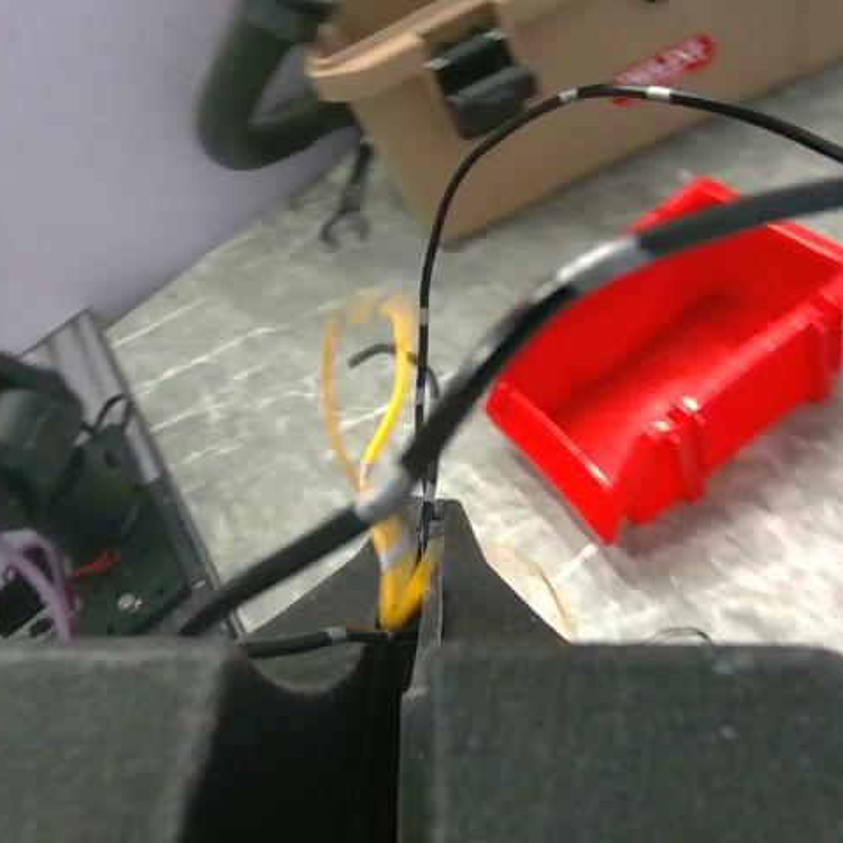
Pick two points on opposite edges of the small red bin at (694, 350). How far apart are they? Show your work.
Physical span: about 18.3 cm
Opposite edges: (544, 473), (833, 244)
Span in pixels = sqrt((833 - 544)^2 + (473 - 244)^2) = 369 px
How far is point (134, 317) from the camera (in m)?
0.720
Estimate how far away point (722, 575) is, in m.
0.377
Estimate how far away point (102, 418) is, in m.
0.624
